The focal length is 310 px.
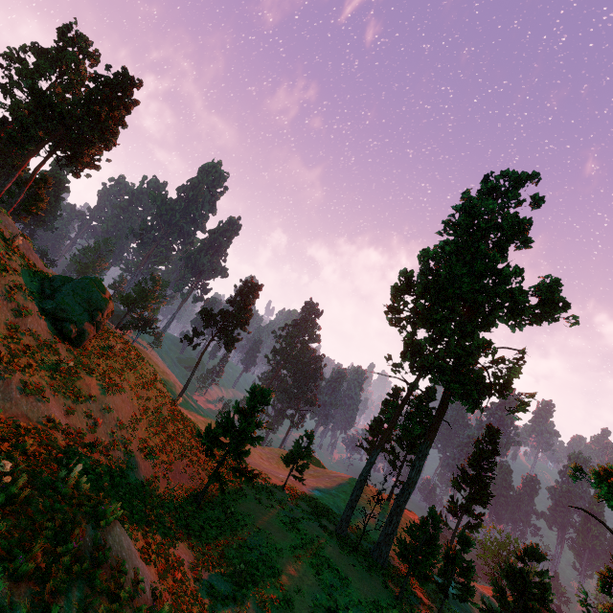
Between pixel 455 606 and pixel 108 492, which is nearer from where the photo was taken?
pixel 108 492

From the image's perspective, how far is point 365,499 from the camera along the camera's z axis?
130 feet

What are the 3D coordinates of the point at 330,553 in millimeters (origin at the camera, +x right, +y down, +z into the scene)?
(1733, 17502, 21750)

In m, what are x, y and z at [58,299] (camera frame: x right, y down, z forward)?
(-13.97, -0.41, 17.30)

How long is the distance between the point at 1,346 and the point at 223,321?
146 ft

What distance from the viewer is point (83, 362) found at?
17906 millimetres

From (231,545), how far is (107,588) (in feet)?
44.3

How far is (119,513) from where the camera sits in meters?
9.70

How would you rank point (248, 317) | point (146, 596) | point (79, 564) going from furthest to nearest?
point (248, 317)
point (146, 596)
point (79, 564)

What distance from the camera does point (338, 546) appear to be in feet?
76.0

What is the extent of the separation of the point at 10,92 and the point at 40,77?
17.3ft

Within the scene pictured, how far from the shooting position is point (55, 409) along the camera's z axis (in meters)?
13.3

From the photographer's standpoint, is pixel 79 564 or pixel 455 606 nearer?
pixel 79 564

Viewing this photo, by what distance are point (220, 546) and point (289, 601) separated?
15.7 ft

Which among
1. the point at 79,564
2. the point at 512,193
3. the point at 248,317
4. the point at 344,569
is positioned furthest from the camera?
the point at 248,317

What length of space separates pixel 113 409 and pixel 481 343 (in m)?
28.0

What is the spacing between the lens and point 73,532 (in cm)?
720

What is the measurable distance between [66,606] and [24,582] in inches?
42.5

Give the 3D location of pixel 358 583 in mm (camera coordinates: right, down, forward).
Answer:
(3398, 18051, 19953)

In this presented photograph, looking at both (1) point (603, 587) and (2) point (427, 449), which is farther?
(2) point (427, 449)

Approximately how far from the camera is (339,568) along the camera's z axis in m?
20.5

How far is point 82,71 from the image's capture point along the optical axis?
48.8 metres

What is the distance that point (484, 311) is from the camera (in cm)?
3027
